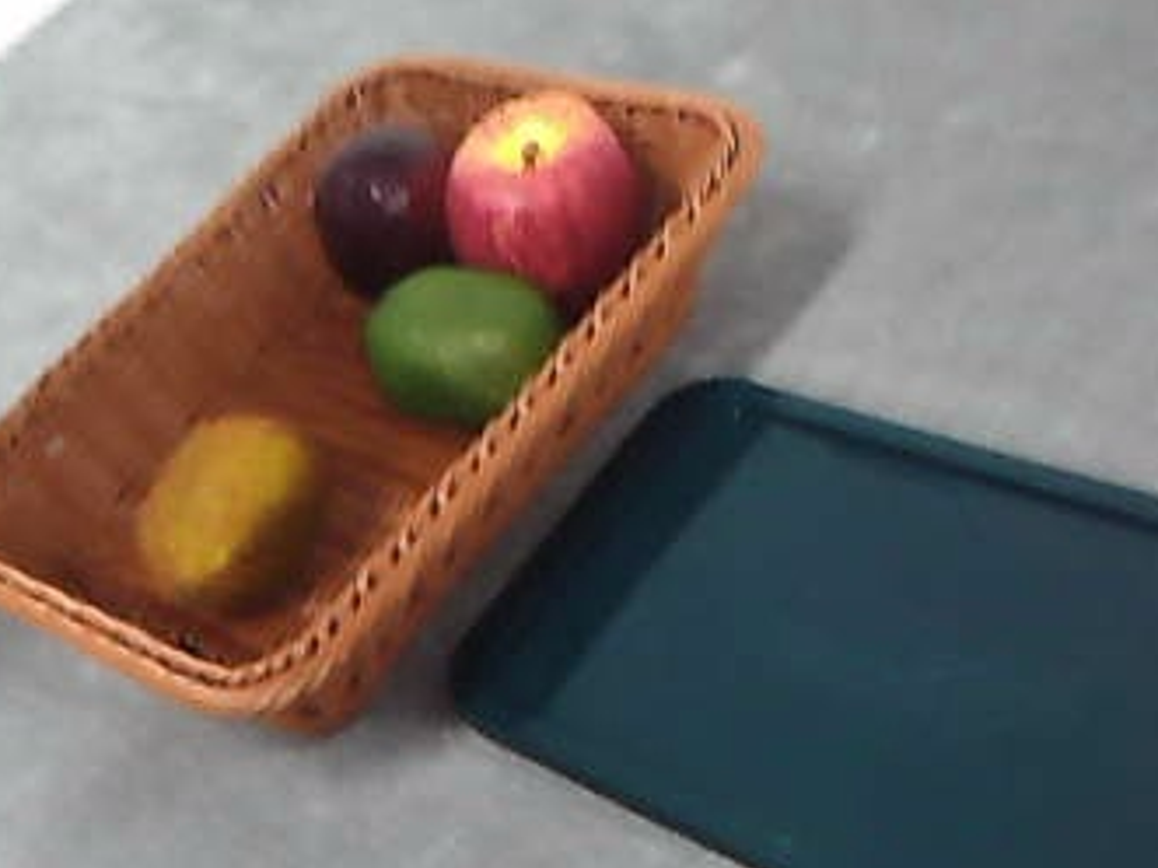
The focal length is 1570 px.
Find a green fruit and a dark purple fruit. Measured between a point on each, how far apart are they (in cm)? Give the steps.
Green fruit: at (456, 337), depth: about 53.1 cm
Dark purple fruit: at (383, 208), depth: about 58.1 cm
Gap in the image plane: about 6.2 cm
Depth gap = 58.1 - 53.1 = 5.0 cm
Distance = sqrt(gap in the image plane^2 + depth gap^2) = sqrt(6.2^2 + 5.0^2) = 8.0 cm
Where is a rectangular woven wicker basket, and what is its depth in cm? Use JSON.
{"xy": [54, 516], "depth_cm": 58.5}
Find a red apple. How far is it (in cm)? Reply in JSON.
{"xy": [544, 190], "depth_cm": 53.7}
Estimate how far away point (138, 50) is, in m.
0.848
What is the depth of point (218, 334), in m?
0.610
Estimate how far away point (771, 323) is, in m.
0.572
